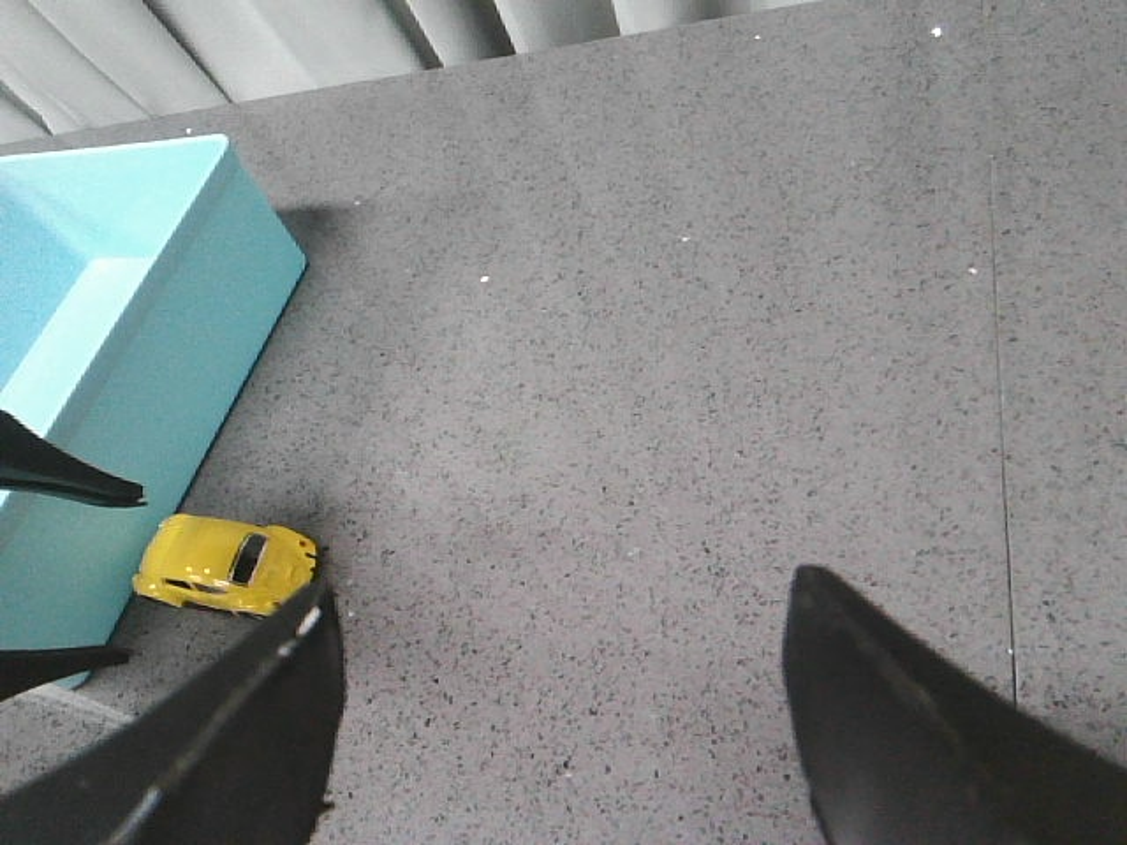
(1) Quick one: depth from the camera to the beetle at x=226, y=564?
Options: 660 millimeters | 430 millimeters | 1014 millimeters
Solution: 430 millimeters
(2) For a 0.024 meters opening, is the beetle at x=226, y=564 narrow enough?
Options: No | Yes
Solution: No
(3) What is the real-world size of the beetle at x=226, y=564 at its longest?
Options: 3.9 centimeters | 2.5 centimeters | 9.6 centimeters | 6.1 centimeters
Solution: 9.6 centimeters
